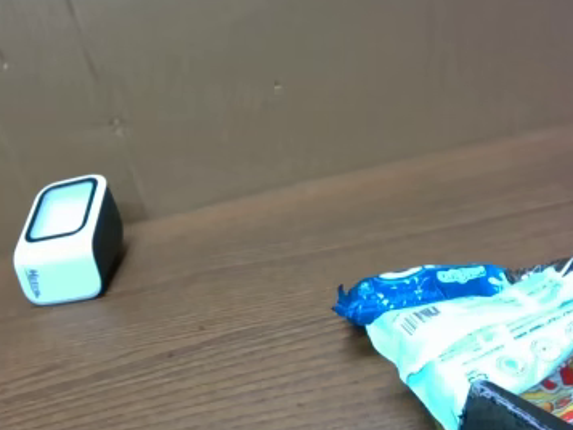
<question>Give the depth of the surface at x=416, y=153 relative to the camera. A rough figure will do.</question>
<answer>About 25 in.</answer>
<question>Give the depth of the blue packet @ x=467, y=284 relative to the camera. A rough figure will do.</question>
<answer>About 14 in.</answer>
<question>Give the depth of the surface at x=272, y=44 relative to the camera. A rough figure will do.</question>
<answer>About 22 in.</answer>
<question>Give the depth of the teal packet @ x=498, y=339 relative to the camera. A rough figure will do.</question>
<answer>About 11 in.</answer>
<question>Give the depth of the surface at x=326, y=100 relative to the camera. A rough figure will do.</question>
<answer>About 23 in.</answer>
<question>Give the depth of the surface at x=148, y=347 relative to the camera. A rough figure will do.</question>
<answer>About 16 in.</answer>
